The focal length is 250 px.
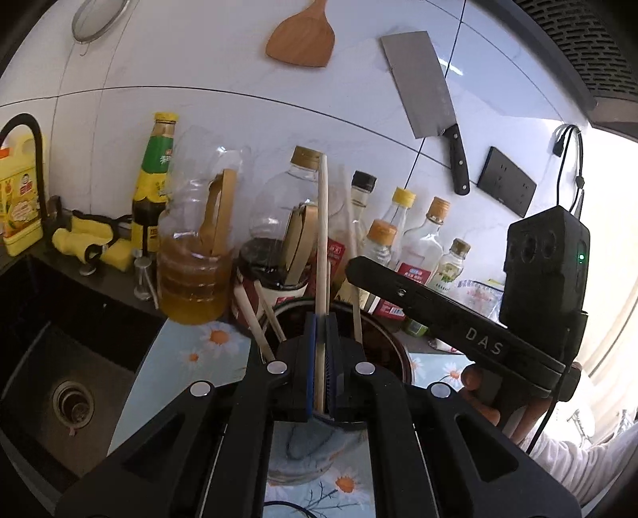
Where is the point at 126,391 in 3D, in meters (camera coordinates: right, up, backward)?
(-0.214, -0.148, -0.181)

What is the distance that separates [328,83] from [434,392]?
1.253ft

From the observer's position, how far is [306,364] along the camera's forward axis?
0.081 meters

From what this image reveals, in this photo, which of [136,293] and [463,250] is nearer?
[136,293]

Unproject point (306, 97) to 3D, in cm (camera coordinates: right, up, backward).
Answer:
(-1.7, 23.8, -30.5)

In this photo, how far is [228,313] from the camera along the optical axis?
355 millimetres

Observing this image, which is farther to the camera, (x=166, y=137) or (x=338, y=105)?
(x=338, y=105)

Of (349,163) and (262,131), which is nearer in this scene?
(262,131)

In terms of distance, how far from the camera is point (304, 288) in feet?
1.066

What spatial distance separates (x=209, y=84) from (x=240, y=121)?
0.285 feet

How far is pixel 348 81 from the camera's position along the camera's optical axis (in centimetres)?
29.4

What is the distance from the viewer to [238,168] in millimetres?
255

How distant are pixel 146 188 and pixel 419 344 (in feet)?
1.779

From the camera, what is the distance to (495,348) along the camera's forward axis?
0.274 feet

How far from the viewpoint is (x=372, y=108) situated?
1.036ft

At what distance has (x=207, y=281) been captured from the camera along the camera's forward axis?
0.291 meters

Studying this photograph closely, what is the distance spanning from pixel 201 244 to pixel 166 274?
64mm

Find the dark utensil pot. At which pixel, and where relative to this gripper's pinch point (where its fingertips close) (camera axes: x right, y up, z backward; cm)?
(389, 351), offset (5.3, -3.4, -3.8)
